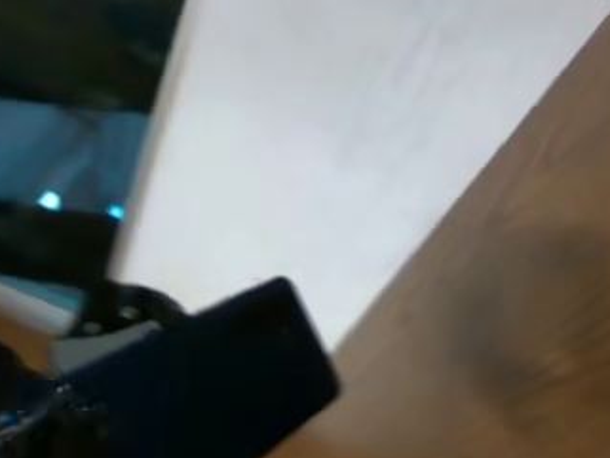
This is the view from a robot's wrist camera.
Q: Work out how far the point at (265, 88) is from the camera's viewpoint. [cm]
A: 67.6cm.
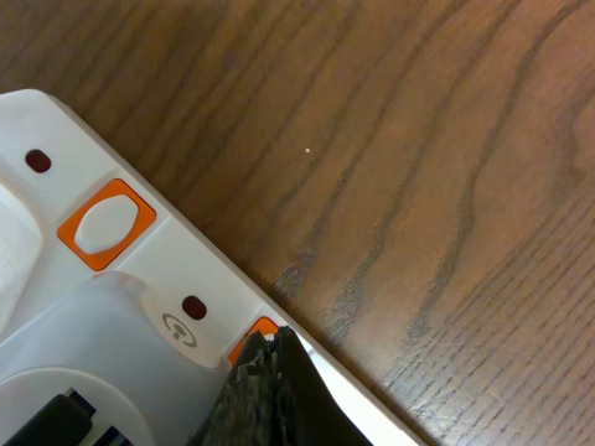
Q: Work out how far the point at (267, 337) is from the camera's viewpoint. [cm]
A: 10.4cm.
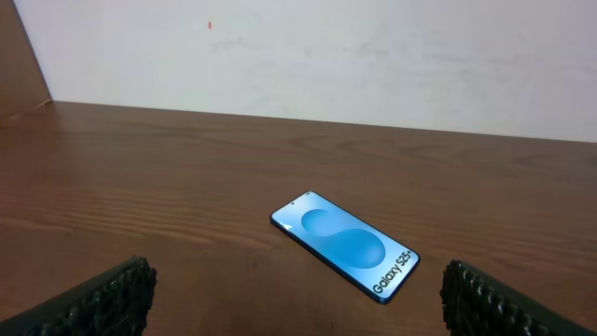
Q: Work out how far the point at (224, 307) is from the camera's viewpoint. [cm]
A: 25.8cm.
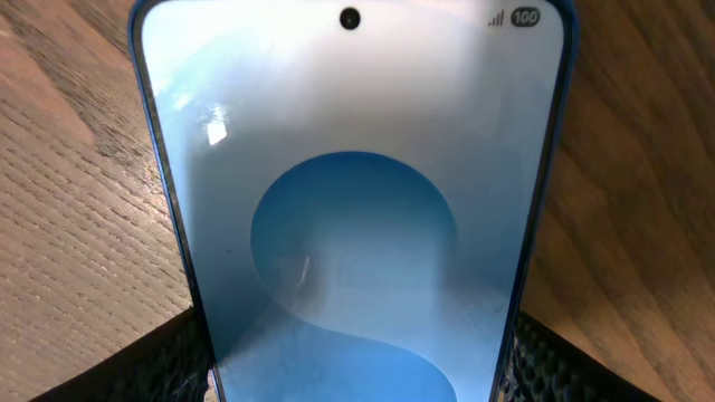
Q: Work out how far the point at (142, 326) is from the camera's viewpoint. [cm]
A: 9.9cm.
